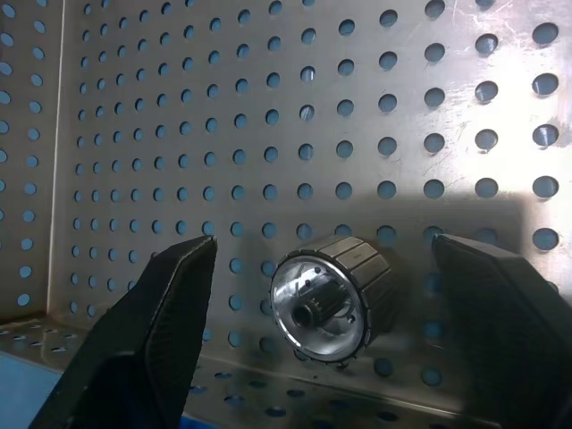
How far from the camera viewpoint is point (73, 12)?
0.646ft

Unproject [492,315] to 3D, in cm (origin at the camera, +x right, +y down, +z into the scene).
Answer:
(4.4, 2.1, 7.5)

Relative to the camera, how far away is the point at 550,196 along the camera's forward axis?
0.101 m

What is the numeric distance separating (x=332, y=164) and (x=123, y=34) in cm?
13.7

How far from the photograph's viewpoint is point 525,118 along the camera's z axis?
4.07 inches

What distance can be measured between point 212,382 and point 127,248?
8.5 cm

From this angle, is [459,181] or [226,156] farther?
[226,156]

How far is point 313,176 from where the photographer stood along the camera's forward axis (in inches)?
5.15

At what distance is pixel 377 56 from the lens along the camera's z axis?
0.397 feet

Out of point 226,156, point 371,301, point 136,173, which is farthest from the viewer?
point 136,173

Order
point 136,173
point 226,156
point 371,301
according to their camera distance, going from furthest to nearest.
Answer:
point 136,173 > point 226,156 > point 371,301

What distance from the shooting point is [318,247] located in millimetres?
109

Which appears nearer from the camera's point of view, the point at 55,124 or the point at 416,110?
the point at 416,110

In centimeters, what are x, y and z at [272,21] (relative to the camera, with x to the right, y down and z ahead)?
(-0.6, -7.8, 13.9)

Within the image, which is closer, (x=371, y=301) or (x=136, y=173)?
(x=371, y=301)

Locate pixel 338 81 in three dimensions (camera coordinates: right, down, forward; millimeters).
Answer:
(18, -49, 127)

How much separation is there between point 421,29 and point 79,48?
18.4cm

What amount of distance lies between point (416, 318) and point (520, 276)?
4.9cm

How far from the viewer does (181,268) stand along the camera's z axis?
0.076 meters

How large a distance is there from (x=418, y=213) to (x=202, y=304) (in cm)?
7.3

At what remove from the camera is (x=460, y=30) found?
0.110 meters

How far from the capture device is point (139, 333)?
62 mm

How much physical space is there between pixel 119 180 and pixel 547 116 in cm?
18.1
